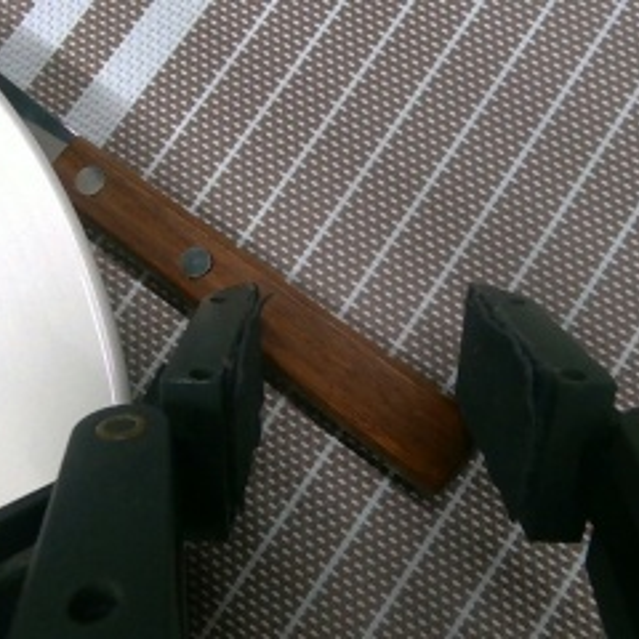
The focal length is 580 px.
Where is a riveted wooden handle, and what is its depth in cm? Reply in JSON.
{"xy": [360, 387], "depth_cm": 11.0}
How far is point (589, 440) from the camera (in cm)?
7.0
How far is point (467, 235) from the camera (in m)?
0.118
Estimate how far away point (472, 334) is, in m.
0.090
